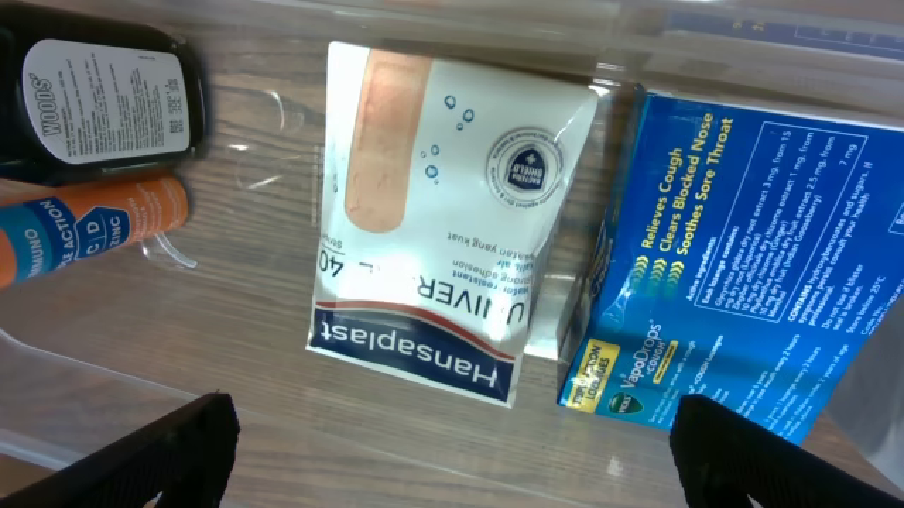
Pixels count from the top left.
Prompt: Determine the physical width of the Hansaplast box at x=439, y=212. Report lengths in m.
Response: 0.073

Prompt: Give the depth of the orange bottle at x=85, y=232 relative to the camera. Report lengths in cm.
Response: 16.0

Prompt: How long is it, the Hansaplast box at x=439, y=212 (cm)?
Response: 10.3

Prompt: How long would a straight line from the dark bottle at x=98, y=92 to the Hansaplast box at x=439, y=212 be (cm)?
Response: 12.0

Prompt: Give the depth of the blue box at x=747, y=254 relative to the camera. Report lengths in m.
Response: 0.126

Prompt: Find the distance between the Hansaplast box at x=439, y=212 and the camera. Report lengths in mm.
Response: 138

